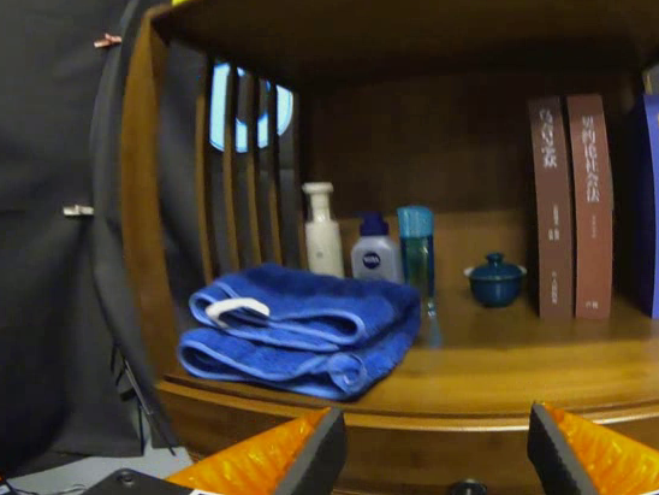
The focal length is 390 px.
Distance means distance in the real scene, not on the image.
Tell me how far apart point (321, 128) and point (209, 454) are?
53.6cm

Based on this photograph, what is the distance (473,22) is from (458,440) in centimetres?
43.7

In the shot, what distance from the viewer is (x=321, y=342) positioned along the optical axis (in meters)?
0.281

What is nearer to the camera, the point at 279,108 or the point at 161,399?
the point at 161,399

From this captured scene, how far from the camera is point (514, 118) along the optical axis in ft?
1.598

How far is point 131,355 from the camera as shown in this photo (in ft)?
3.994

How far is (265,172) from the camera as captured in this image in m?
0.528

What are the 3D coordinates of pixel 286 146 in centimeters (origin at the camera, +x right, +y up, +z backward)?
(-7.2, 17.5, -58.6)

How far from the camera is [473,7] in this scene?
30.1cm

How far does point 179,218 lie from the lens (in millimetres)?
1119

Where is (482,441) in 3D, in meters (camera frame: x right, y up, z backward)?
(0.084, -0.135, -0.197)

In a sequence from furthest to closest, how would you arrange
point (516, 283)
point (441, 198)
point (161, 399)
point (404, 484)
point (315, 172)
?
point (315, 172), point (441, 198), point (516, 283), point (161, 399), point (404, 484)

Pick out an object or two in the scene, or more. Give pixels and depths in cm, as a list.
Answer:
- folded blue towel [296, 330]: 29.9 cm
- small lidded teal pot [493, 280]: 41.4 cm
- white pump bottle [319, 228]: 48.8 cm
- small blue-capped bottle [374, 248]: 48.3 cm
- closed drawer [429, 457]: 21.3 cm

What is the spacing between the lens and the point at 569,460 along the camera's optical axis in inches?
3.16

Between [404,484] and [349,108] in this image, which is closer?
[404,484]

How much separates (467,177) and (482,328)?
0.268m

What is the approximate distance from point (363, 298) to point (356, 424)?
12.9 cm

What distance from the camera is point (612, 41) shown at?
316 mm
